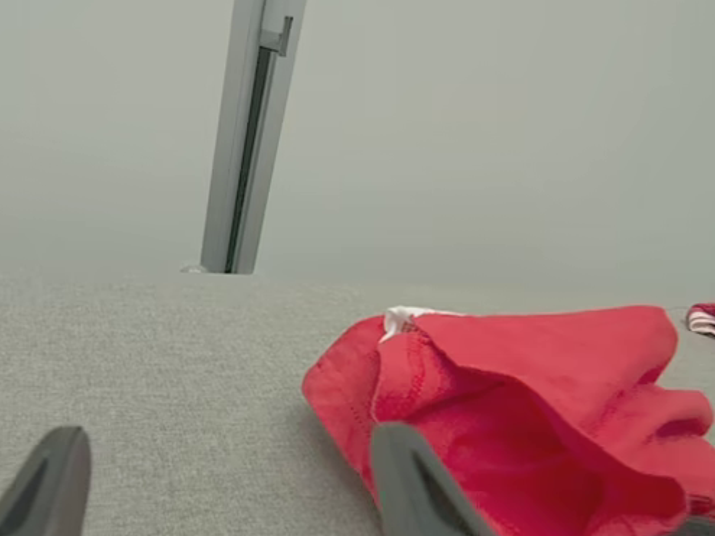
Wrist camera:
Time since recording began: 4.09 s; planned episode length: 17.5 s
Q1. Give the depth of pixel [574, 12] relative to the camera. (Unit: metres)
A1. 0.822 metres

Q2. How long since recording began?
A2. 4.09 s

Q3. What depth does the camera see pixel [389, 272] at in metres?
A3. 0.880 metres

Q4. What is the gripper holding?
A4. Nothing is held between its open fingers.

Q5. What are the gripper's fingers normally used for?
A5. They are used for grasping and moving objects.

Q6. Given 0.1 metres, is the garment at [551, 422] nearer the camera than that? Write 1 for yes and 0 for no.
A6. 0

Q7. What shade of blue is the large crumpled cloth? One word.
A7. Red

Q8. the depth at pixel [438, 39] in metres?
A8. 0.786 metres

